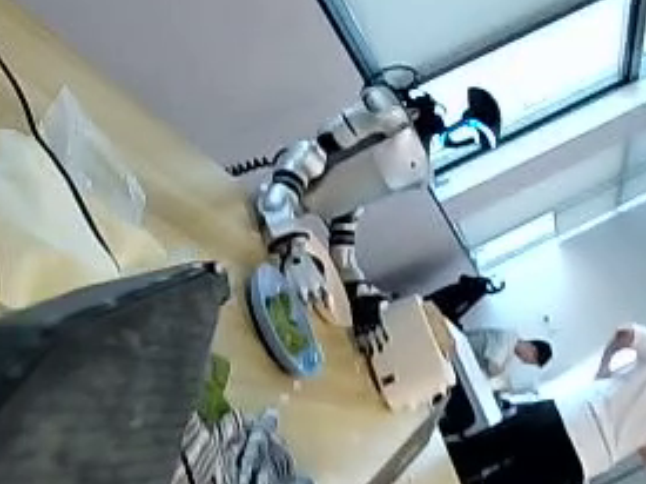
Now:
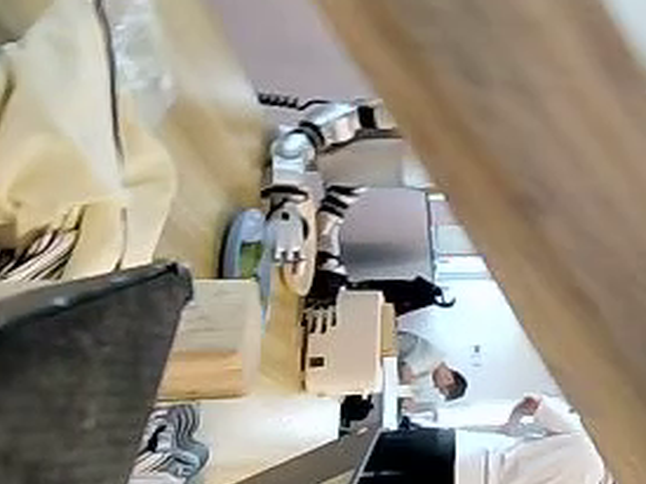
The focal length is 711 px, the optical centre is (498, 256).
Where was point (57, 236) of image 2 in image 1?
hidden
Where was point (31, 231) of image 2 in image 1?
hidden
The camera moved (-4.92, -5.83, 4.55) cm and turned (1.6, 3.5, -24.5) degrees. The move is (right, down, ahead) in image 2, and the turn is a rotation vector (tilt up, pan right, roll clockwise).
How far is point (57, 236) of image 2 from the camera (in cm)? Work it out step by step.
In image 1: hidden, so can't triangulate
Depth ~ 45.0 cm
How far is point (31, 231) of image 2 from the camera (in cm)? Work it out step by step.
In image 1: hidden, so can't triangulate
Depth ~ 44.0 cm
